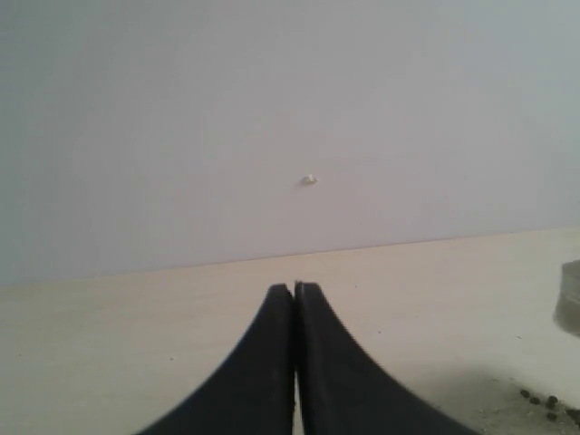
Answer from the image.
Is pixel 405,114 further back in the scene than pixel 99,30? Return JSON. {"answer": true}
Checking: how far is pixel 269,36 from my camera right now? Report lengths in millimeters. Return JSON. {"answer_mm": 595}
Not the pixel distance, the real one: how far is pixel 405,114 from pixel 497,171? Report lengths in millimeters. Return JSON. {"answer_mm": 194}
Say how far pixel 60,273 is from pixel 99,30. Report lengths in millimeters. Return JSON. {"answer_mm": 356}
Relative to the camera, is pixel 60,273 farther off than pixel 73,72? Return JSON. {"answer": true}
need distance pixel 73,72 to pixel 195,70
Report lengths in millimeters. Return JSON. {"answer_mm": 151}
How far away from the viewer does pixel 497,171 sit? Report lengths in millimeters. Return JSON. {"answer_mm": 728}
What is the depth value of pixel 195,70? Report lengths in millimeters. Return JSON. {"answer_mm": 596}
